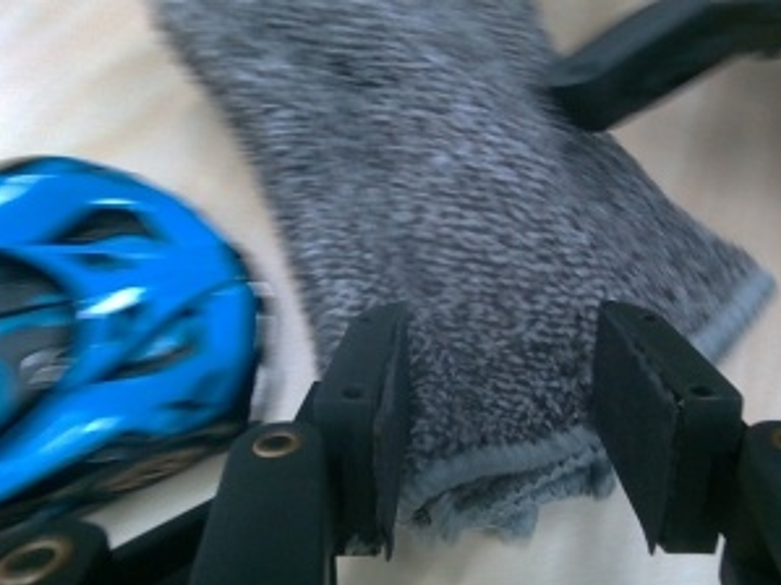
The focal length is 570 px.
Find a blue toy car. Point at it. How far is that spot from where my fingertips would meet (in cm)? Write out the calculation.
Where the fingertips would meet: at (498, 351), depth ≈ 11.4 cm
Blue toy car: at (82, 314), depth ≈ 10.4 cm
Ahead = object depth − fingertip depth = 10.4 − 11.4 = -1.0 cm
Right of the fingertips ≈ -7.7 cm
Down from the fingertips ≈ -0.7 cm
Total distance = √(ahead² + right² + down²) = √((-1.0)² + (-7.7)² + (-0.7)²) = 7.8 cm
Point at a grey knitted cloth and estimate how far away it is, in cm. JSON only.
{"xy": [474, 212], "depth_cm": 11.1}
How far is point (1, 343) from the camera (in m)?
0.098
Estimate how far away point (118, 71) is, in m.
0.154
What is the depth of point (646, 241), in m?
0.126
